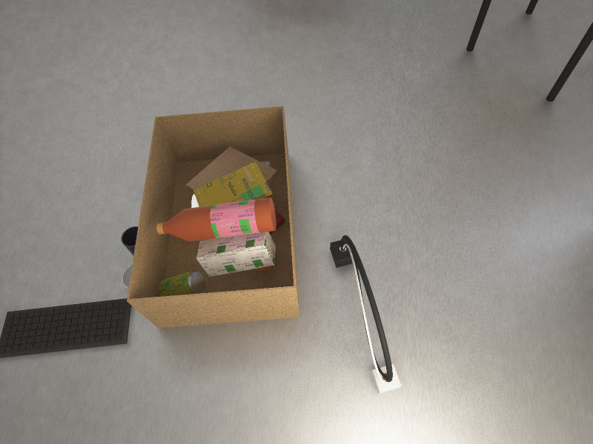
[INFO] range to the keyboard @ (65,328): 1.15 metres
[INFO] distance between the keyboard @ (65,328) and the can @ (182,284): 0.37 metres
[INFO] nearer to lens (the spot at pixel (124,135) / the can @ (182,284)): the can @ (182,284)
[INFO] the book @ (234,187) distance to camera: 1.20 metres
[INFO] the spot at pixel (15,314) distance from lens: 1.18 metres
